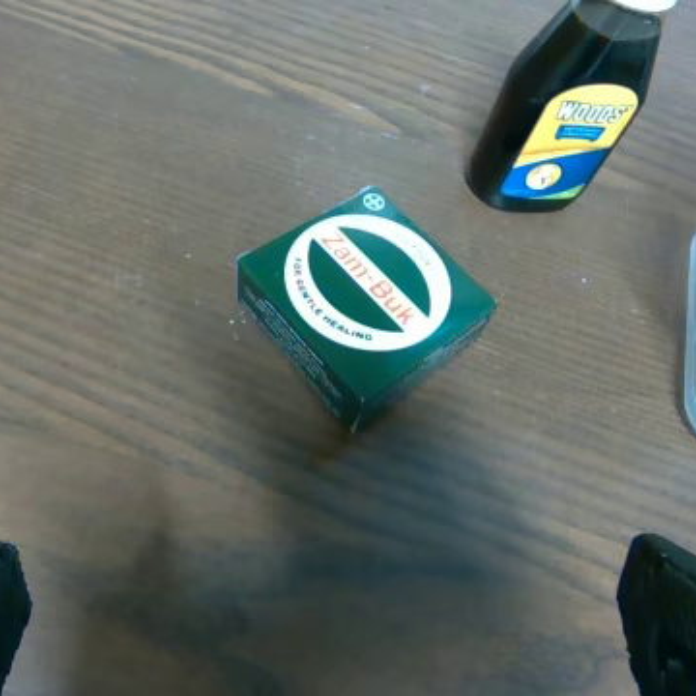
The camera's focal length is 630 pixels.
In the camera's view, would moving the gripper a little to the right bring it sideways nearer to the bottle at column 571, row 97?
a: no
b: yes
=> b
As the camera sees it, are both 'the gripper isn't left of the bottle at column 571, row 97' and 'the bottle at column 571, row 97 isn't right of the gripper' true?
a: yes
b: no
=> b
